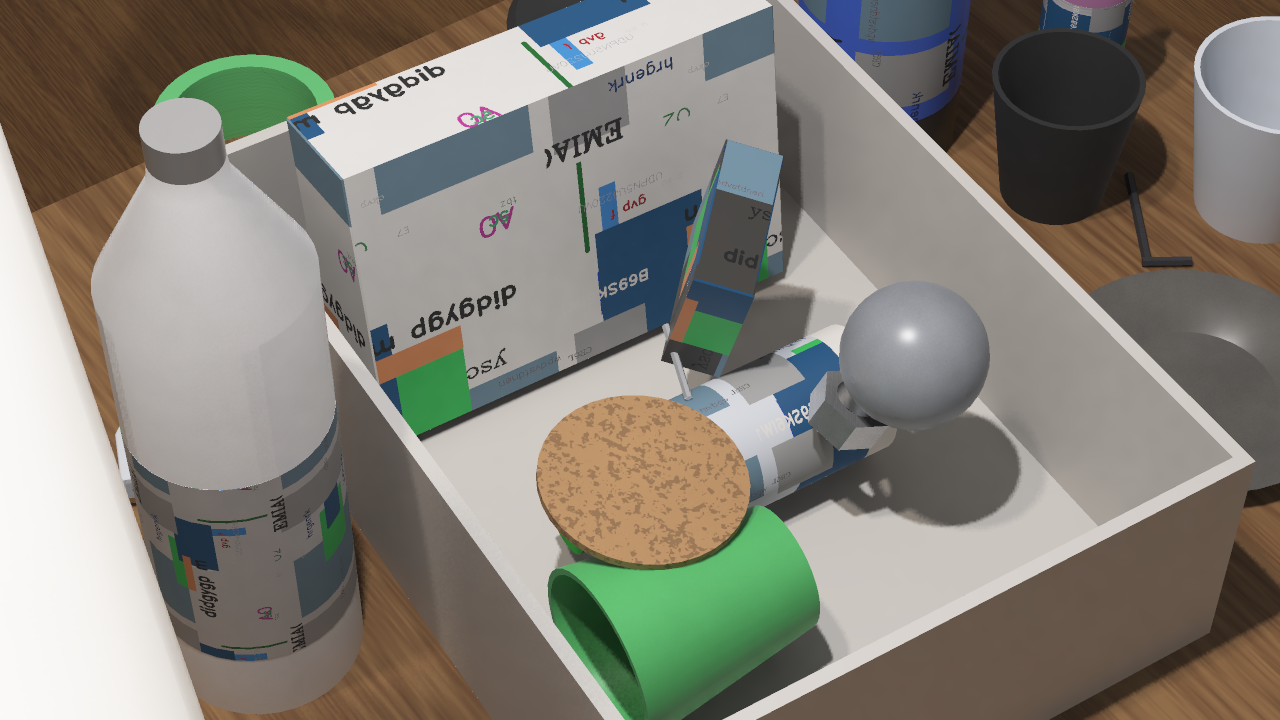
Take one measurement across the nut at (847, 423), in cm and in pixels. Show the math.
Real size ≈ 3.6 cm
Edge pixels: (815, 387), (868, 447)
Size in pixels = sqrt((868 - 815)^2 + (447 - 387)^2) = 80 px
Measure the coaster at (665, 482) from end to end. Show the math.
Real size ≈ 9.3 cm
Edge pixels: (536, 482), (749, 482)
Size in pixels = 749 - 536 = 213 px
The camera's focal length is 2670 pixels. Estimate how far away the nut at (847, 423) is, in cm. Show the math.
Depth = focal length * real size / size in pixels = 2670 * 3.6 / 80 = 120.2 cm
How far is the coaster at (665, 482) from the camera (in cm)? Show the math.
Depth = focal length * real size / size in pixels = 2670 * 9.3 / 213 = 116.6 cm
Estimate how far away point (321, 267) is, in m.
1.247
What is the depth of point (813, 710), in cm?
105.3
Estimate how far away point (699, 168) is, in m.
1.276
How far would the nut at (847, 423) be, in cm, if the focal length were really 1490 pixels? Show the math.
Depth = focal length * real size / size in pixels = 1490 * 3.6 / 80 = 67.0 cm
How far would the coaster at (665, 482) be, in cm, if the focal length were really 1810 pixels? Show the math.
Depth = focal length * real size / size in pixels = 1810 * 9.3 / 213 = 79.0 cm
